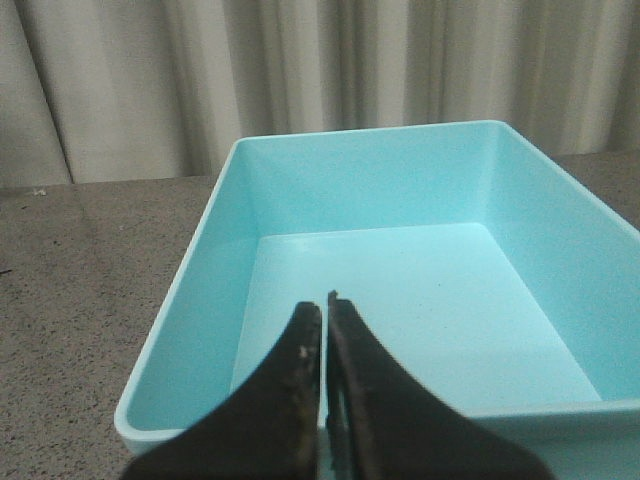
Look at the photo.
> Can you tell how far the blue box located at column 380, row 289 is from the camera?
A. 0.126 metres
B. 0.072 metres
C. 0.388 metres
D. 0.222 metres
C
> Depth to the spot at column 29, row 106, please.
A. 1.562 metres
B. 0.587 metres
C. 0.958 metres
B
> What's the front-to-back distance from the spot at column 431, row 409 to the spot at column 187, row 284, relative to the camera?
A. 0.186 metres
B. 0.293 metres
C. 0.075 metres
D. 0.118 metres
A
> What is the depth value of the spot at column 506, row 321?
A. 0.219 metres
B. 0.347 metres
B
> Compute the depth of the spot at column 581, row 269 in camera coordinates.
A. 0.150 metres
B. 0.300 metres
B
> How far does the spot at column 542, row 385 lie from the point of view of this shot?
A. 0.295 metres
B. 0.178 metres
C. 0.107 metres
A
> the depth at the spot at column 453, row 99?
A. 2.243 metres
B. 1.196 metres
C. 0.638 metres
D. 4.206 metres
C
